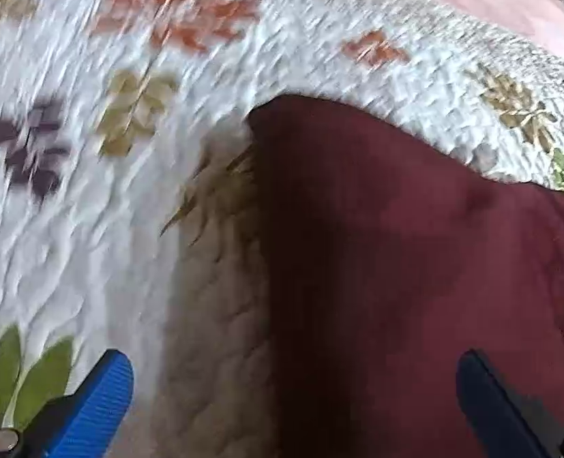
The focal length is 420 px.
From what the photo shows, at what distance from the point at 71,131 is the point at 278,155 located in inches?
6.19

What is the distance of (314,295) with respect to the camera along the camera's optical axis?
0.198 meters

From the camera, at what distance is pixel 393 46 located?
1.466 ft

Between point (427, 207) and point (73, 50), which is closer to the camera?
point (427, 207)

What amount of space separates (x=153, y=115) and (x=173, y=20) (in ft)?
0.499

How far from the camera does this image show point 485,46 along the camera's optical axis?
1.789 feet

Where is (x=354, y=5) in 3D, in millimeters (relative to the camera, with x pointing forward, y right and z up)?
(493, 94, 296)

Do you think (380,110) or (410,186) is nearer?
(410,186)

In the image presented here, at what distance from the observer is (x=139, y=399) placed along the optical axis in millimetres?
195

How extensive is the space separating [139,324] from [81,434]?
14.2 cm

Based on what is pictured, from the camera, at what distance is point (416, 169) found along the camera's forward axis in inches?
9.72

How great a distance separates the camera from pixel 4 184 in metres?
0.238

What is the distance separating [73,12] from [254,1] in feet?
0.667

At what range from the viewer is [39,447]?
0.066 metres

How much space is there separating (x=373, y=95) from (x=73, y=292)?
305mm

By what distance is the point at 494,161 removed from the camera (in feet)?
1.222

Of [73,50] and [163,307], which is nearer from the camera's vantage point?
[163,307]

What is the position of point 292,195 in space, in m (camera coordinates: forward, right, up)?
(0.231, 0.006, 0.019)

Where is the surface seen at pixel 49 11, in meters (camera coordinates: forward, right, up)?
(0.353, -0.247, 0.232)

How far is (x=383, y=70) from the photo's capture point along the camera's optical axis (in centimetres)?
40.9

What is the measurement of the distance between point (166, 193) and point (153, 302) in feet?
0.247
